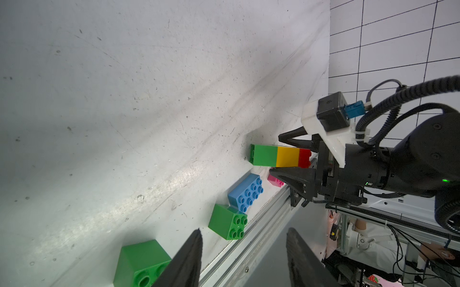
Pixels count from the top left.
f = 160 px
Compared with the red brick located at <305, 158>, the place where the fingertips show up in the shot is lower.
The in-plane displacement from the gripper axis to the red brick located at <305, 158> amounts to 4 inches to the right and 2 inches down.
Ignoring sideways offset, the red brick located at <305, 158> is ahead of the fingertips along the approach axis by 7 inches.
